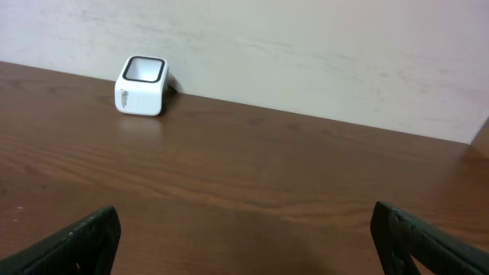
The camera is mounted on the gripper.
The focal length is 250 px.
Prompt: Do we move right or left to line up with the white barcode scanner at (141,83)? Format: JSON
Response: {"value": "left"}

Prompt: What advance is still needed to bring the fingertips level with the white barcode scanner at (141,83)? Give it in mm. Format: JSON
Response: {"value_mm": 384}

